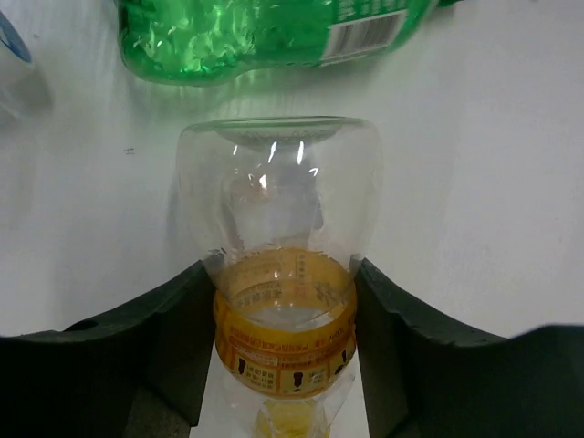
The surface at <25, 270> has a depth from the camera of 0.15m.
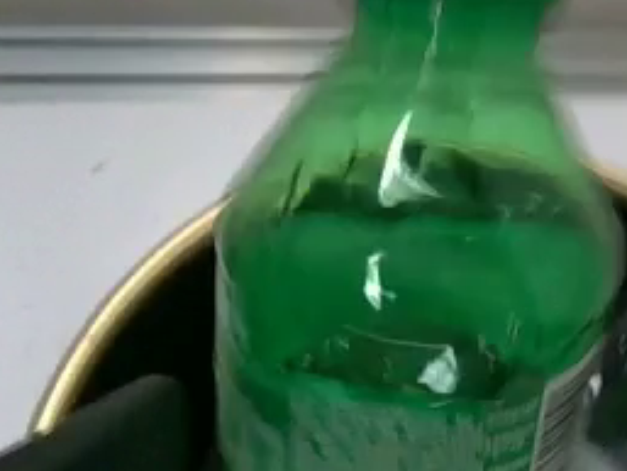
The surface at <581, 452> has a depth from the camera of 0.25m.
